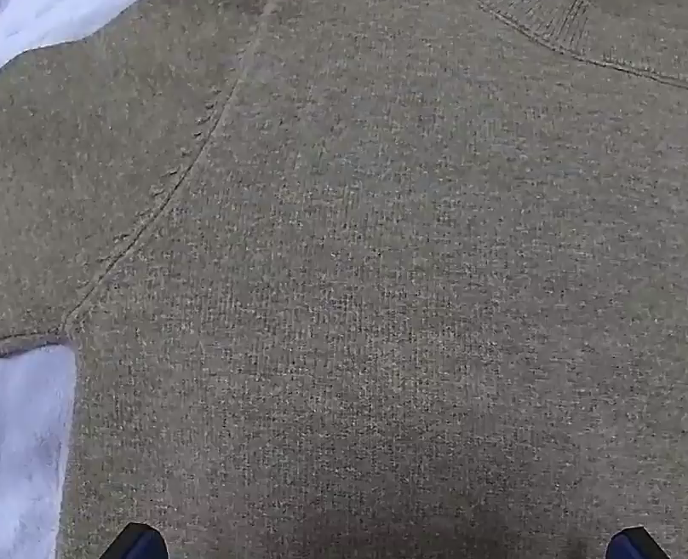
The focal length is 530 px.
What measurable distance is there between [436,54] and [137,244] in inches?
5.26

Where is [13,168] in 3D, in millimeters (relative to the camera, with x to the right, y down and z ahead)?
(-153, -58, 208)

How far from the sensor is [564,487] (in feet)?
0.439

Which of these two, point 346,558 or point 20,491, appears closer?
point 346,558

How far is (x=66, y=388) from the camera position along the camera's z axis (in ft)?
0.561

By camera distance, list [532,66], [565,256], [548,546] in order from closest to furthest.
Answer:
1. [548,546]
2. [565,256]
3. [532,66]

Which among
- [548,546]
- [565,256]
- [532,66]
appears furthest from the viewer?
[532,66]

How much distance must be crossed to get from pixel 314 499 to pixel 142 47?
0.204 meters

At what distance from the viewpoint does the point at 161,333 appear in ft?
0.567

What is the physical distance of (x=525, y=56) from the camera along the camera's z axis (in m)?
0.187

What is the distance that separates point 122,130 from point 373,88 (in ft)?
0.342

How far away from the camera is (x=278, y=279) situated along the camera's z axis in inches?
6.80

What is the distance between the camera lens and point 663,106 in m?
0.171

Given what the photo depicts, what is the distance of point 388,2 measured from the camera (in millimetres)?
204

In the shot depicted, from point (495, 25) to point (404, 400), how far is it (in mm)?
154

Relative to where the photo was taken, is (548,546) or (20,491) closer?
(548,546)

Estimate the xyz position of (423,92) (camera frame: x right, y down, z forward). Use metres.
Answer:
(0.028, -0.071, 0.188)

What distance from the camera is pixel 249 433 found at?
156mm

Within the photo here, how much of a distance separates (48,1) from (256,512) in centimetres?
30.2

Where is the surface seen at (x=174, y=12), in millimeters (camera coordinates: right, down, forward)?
(-79, -127, 216)

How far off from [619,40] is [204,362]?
0.204 m

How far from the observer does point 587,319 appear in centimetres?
15.0

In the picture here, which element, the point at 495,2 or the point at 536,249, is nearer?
the point at 536,249
